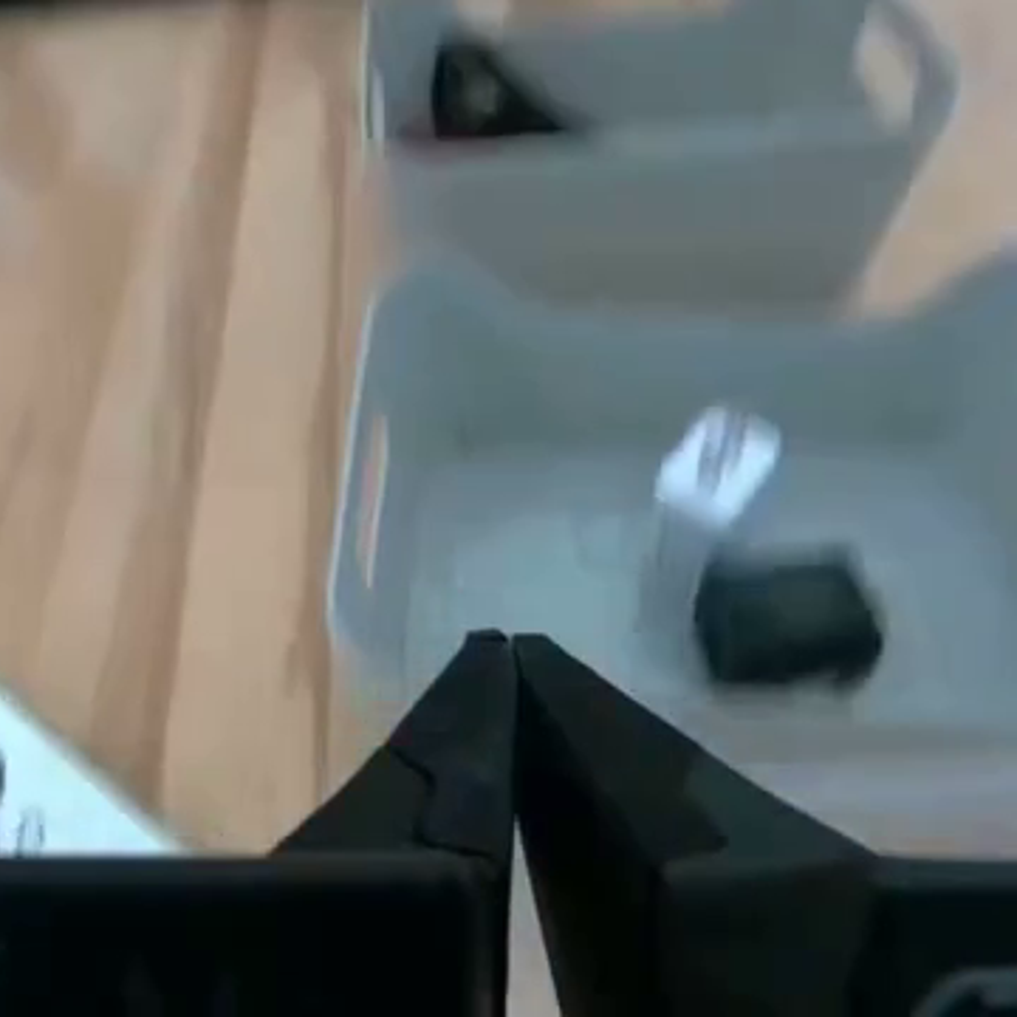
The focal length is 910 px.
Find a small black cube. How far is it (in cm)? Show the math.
Position in the image: (786, 617)
Edge pixels: (789, 560), (789, 685)
Span in pixels = 685 - 560 = 125 px
Physical span: about 3.4 cm
Distance from the camera = focal length * physical span / span in pixels = 910 * 3.4 / 125 = 24.8 cm
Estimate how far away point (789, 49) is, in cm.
37.9
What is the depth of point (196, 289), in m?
0.40
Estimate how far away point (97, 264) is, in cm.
42.0
